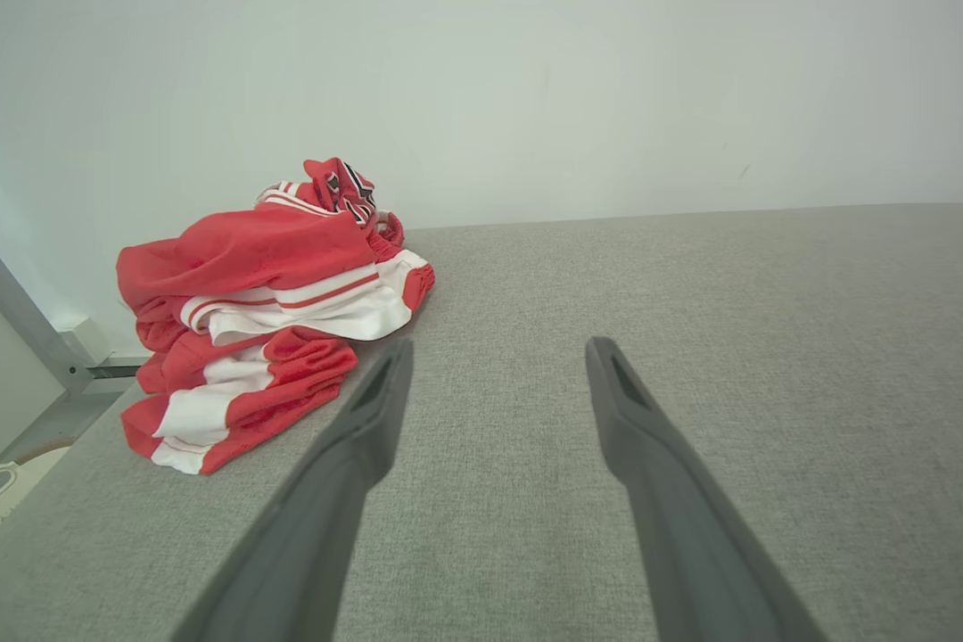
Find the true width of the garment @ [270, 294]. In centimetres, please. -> Just about 14.1 centimetres.
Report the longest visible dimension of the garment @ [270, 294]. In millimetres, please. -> Around 248 millimetres, longest side.
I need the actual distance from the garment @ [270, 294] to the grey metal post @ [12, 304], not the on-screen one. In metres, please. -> Just about 0.801 metres.
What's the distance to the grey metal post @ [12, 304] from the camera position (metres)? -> Estimated at 0.686 metres.
